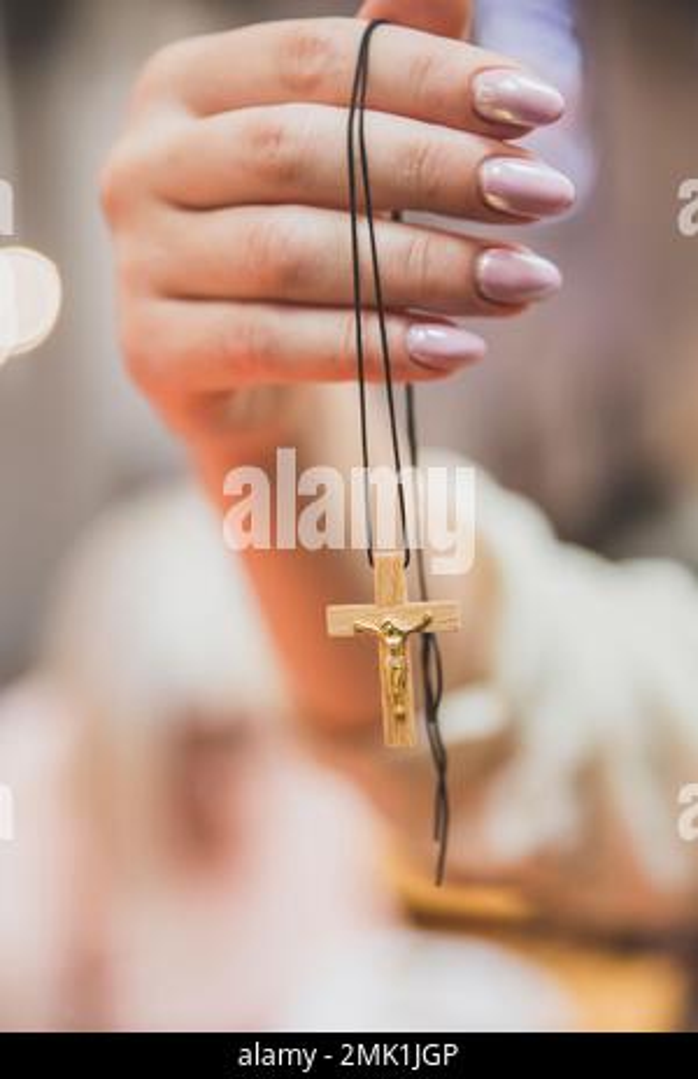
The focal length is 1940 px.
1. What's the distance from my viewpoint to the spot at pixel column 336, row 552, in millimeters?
approximately 383mm
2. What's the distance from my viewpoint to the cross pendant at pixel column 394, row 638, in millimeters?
approximately 355mm
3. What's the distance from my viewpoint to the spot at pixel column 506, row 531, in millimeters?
approximately 396mm
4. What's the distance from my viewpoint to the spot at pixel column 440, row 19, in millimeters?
approximately 349mm
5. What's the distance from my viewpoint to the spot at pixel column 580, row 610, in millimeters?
approximately 399mm
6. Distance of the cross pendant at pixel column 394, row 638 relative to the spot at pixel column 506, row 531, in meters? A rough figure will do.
approximately 0.05m
